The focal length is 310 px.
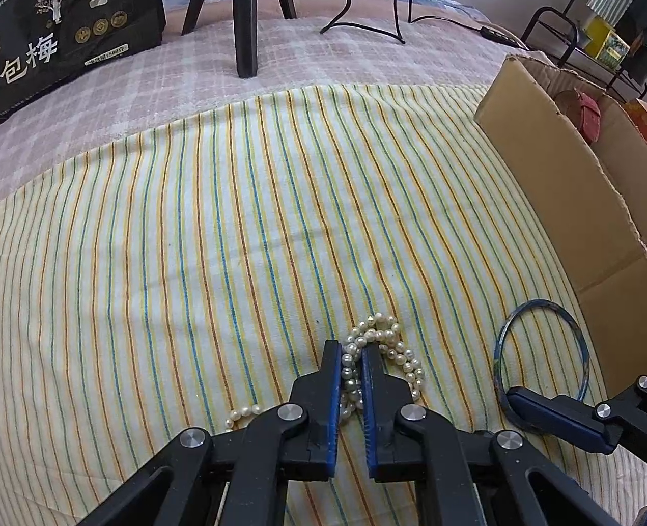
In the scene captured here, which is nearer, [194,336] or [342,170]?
[194,336]

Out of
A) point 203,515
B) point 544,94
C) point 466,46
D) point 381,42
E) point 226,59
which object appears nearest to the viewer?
point 203,515

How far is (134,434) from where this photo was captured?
0.092 meters

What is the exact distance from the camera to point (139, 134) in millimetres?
153

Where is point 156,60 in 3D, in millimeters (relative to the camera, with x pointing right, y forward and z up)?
(-150, 203, 176)

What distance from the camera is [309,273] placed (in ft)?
0.430

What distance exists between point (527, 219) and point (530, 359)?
8.7cm

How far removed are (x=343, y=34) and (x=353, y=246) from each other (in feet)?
0.774

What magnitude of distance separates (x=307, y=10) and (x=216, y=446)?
390mm

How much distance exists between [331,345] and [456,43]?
0.369 metres

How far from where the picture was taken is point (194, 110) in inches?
6.74

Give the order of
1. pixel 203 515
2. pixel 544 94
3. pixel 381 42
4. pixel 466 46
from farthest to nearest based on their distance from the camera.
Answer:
pixel 466 46, pixel 381 42, pixel 544 94, pixel 203 515

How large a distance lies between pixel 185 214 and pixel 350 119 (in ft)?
0.361

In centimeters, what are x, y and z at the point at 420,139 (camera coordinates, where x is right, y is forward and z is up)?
(5.8, 17.5, 7.6)

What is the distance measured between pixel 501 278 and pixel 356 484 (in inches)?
4.61

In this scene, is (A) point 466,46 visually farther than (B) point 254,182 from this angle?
Yes

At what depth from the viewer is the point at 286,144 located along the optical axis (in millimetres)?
161

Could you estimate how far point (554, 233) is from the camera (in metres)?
0.152

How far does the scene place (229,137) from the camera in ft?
0.526

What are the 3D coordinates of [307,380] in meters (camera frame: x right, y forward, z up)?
(-0.005, 0.095, -0.037)

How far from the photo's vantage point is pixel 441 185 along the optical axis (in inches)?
6.34

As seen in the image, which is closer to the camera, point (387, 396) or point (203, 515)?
point (203, 515)

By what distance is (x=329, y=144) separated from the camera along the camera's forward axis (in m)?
0.164
